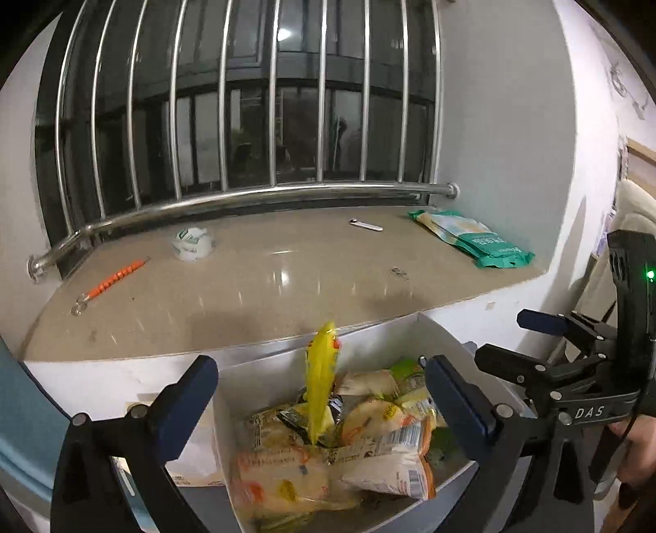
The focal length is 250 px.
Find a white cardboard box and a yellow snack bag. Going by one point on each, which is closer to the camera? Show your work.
White cardboard box: pixel (453, 347), depth ~ 28.7 cm
Yellow snack bag: pixel (322, 377), depth ~ 22.5 cm
Comparison: 22.5 < 28.7
Answer: yellow snack bag
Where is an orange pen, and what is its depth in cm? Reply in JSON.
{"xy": [111, 283], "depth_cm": 37.6}
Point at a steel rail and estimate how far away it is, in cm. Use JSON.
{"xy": [246, 197], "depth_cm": 59.7}
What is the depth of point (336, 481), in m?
0.159
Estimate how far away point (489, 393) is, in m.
0.230
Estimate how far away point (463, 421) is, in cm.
7.1
